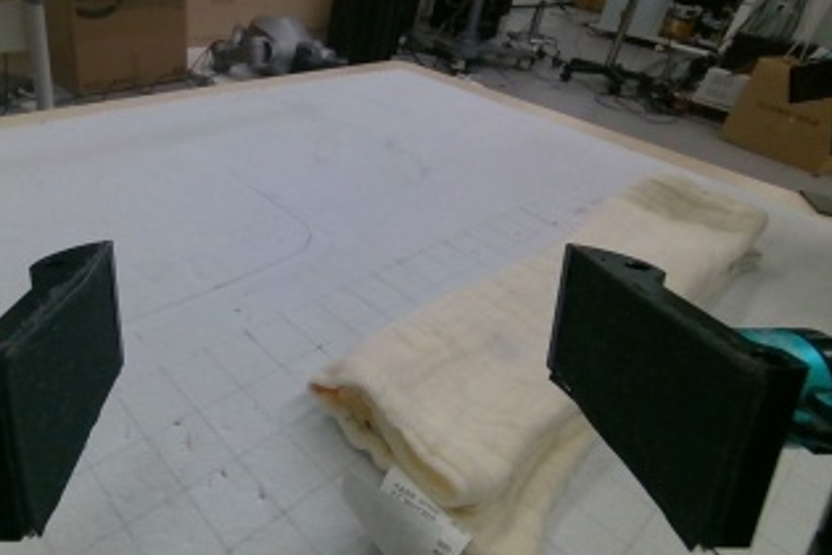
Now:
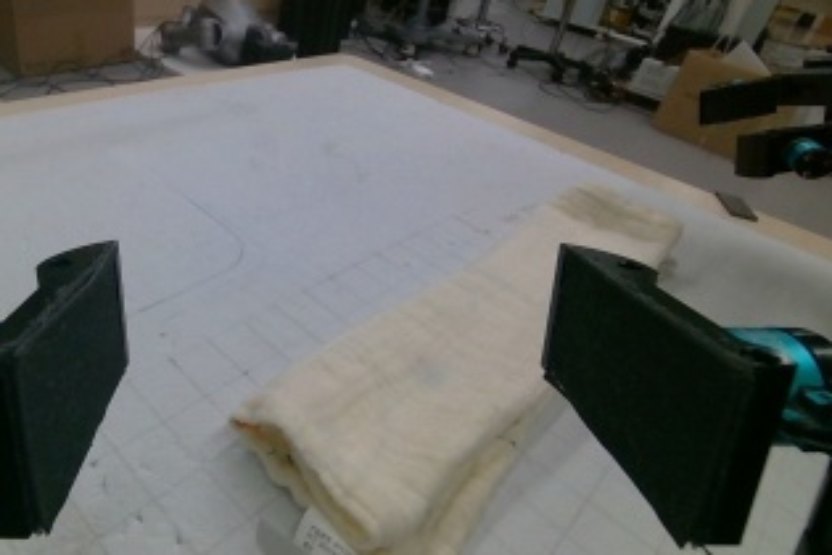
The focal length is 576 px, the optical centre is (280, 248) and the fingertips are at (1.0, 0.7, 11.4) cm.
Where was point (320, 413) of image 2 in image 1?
[400, 378]
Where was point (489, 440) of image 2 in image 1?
[571, 413]
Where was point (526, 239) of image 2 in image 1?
[598, 228]
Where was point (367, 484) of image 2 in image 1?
[450, 445]
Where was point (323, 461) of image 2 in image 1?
[406, 420]
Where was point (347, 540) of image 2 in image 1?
[432, 498]
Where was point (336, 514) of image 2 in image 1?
[420, 472]
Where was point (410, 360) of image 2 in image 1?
[486, 336]
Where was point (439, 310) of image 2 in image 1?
[512, 291]
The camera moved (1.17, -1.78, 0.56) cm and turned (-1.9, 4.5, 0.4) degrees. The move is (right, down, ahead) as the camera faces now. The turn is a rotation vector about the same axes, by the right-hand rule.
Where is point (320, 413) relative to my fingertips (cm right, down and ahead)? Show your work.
Same point in image 1: (400, 378)
Lens distortion: small
With the camera's turn undone = (400, 378) rotated by (1.9, -4.5, -0.4) degrees = (354, 356)
Disparity in y = 356 - 413 = -57 px
Pixels from centre = 356 - 248 = 108 px
Depth = (focal length * move down - pixels from centre * move ahead) / disparity = (576 * (-1.78) - 108 * 0.56) / (-57) = (-1025.28 - 60.48) / (-57) = -1085.76 / (-57) = 19.0 cm
Right of the camera = (x - centre x) * depth / focal length = (320 - 280) * 19.0 / 576 = 1.3 cm
Down from the camera = (y - centre y) * depth / focal length = (413 - 248) * 19.0 / 576 = 5.4 cm
Offset = (right, down, depth) - fingertips = (1.3, 5.4, 19.0) - (1.0, 0.7, 11.4) = (0.3, 4.7, 7.6) cm
Between the fingers? no
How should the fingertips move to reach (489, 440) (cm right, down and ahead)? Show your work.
Same point in image 1: (571, 413)
Lens distortion: small
With the camera's turn undone = (571, 413) rotated by (1.9, -4.5, -0.4) degrees = (515, 385)
Disparity in y = 385 - 440 = -55 px
Pixels from centre = 385 - 248 = 137 px
Depth = (focal length * move down - pixels from centre * move ahead) / disparity = (576 * (-1.78) - 137 * 0.56) / (-55) = (-1025.28 - 76.72) / (-55) = -1102 / (-55) = 20.0 cm
Right of the camera = (x - centre x) * depth / focal length = (489 - 280) * 20.0 / 576 = 7.3 cm
Down from the camera = (y - centre y) * depth / focal length = (440 - 248) * 20.0 / 576 = 6.7 cm
Offset = (right, down, depth) - fingertips = (7.3, 6.7, 20.0) - (1.0, 0.7, 11.4) = (6.3, 6.0, 8.6) cm
Between the fingers? no
